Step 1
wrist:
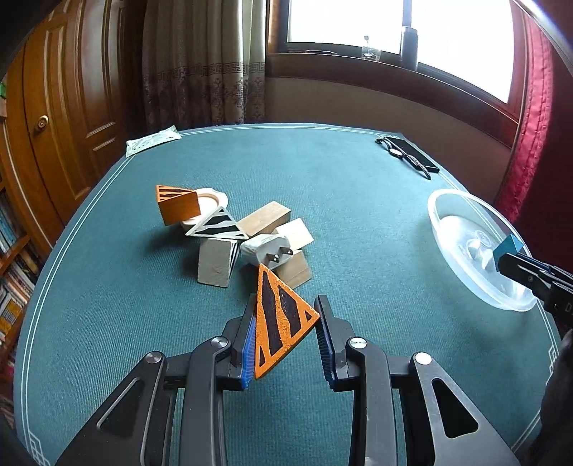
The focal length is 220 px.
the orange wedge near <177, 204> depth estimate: 19.3 cm
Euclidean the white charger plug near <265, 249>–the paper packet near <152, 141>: 47.3 cm
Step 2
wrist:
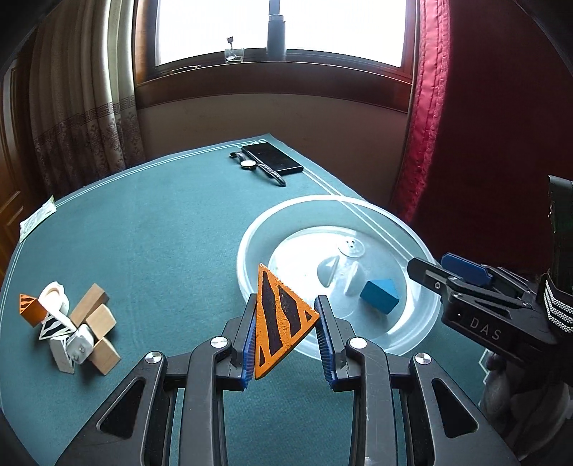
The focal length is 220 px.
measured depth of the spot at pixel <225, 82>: 57.2 cm
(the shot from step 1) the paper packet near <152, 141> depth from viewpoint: 42.2 cm
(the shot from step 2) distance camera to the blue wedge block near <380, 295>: 20.0 cm
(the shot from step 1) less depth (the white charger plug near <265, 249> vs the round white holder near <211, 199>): the white charger plug
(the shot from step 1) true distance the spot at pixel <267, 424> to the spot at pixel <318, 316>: 9.3 cm
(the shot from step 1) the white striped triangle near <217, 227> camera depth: 18.7 cm
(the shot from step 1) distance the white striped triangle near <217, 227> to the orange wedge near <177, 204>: 5.1 cm
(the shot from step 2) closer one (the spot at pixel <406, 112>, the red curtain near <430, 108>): the red curtain near <430, 108>
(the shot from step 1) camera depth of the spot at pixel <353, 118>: 70.7 cm
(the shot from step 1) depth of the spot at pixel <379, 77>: 55.9 cm
